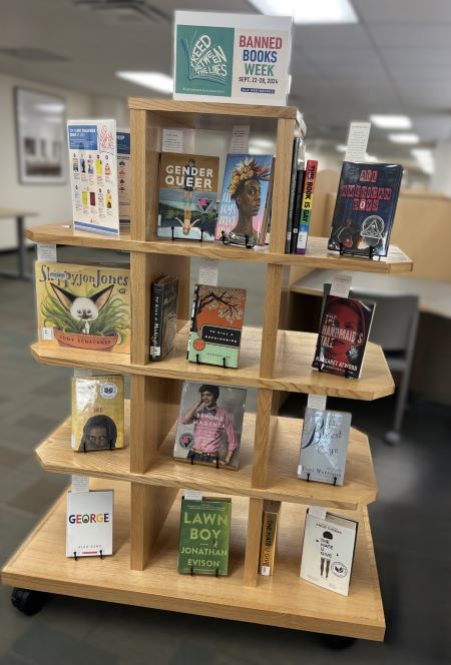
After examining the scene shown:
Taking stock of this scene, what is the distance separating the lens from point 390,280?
3.44 meters

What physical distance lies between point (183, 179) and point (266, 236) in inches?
11.0

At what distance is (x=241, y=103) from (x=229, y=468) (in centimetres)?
105

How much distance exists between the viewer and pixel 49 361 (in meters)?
1.59

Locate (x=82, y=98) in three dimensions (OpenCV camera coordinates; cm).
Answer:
(-246, -403, 930)

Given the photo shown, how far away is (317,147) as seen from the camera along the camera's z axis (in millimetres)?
15422

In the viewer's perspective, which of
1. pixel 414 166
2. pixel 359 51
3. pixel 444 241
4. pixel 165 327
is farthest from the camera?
pixel 414 166

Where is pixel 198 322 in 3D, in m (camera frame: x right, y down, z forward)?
(-0.08, -0.03, 1.58)

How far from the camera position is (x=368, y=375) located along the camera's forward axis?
63.5 inches

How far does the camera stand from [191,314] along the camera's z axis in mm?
1584

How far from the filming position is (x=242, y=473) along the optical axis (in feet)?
5.50

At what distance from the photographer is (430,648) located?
5.54 ft

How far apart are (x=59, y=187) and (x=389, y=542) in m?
8.51

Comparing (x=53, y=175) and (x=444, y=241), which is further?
(x=53, y=175)

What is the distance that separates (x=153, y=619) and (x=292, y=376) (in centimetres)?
92

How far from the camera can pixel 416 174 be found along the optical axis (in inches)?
913

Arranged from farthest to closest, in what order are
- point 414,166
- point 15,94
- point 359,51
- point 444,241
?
point 414,166, point 15,94, point 359,51, point 444,241

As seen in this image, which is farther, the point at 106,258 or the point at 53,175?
the point at 53,175

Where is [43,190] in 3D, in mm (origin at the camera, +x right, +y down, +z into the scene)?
(-2948, -2298, 8750)

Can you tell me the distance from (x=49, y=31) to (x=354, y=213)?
174 inches

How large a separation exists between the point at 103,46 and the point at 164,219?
452cm

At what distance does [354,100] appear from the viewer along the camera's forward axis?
24.1ft

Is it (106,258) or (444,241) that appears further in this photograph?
(444,241)
